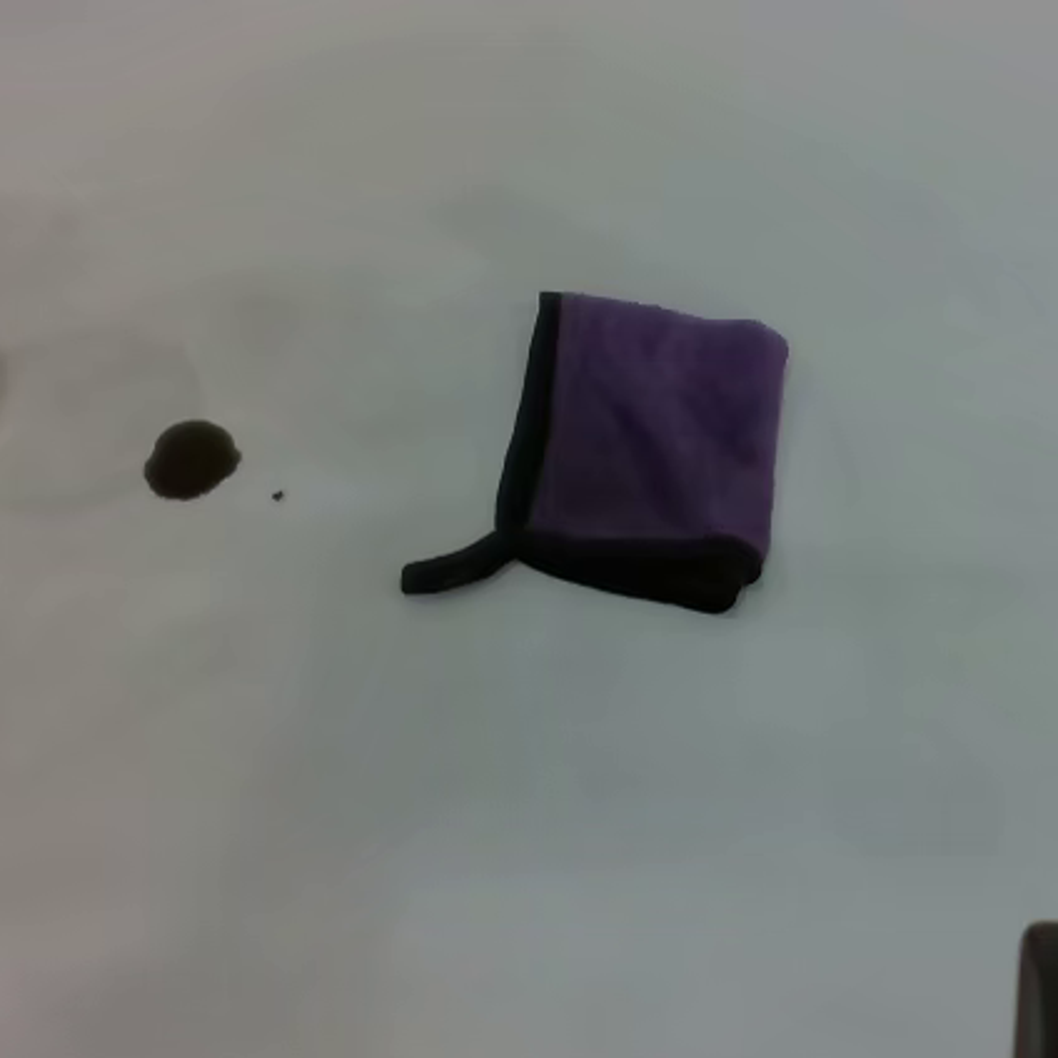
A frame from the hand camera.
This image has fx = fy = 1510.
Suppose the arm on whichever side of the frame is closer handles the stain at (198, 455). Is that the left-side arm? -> Yes
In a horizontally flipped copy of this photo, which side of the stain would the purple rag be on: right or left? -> Left
